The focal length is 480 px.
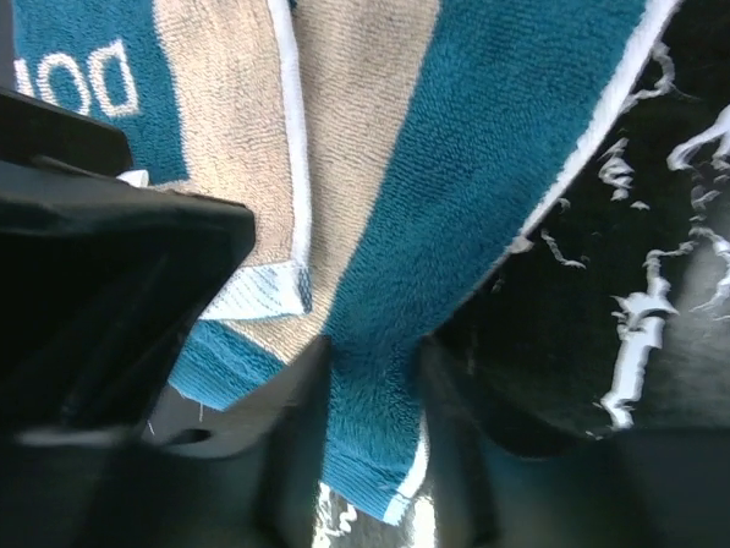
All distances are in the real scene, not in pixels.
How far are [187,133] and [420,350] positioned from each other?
10.8 cm

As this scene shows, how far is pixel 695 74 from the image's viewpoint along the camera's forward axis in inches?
4.14

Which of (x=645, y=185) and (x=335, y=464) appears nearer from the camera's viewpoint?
(x=645, y=185)

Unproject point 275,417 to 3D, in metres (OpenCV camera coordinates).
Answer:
(-0.016, 0.025, 0.085)

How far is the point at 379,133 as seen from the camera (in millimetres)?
137

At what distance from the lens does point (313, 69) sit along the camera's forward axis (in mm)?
143

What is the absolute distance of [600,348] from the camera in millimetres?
126

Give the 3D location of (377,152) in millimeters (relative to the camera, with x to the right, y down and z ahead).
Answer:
(4, -35, 138)

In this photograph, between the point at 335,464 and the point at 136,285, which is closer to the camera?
the point at 136,285

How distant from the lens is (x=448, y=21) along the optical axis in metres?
0.121

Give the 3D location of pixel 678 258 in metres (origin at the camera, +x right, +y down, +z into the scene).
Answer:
(0.076, -0.004, 0.114)

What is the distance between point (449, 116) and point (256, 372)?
11.2cm

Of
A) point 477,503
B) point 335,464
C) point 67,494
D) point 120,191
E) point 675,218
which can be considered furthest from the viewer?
point 335,464

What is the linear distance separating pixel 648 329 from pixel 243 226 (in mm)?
104

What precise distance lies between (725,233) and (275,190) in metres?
0.122

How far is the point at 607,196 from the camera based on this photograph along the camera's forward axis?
0.119 m

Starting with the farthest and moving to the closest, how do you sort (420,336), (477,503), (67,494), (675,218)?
(420,336) > (675,218) > (477,503) > (67,494)

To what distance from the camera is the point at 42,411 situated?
7.1cm

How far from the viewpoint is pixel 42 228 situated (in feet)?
0.211

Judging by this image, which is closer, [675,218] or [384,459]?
[675,218]

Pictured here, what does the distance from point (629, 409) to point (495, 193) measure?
0.069m

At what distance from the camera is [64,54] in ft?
0.606

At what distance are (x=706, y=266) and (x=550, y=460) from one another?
0.321 ft
